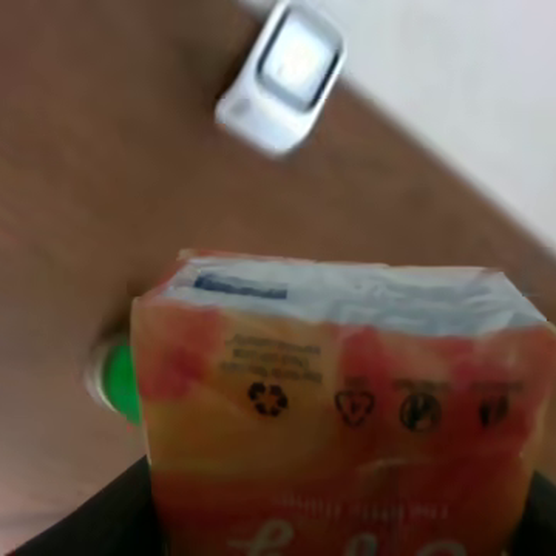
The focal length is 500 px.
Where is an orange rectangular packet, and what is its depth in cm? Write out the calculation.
Pixel: (346, 380)
Endpoints: (142, 403), (544, 403)
Size in pixels = 544 - 142 = 402 px
Actual size ≈ 5.1 cm
Distance from the camera = focal length × actual size / size in pixels = 500 × 5.1 / 402 = 6.3 cm
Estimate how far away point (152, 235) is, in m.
0.468
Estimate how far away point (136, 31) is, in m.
0.475
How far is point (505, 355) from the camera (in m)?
0.061
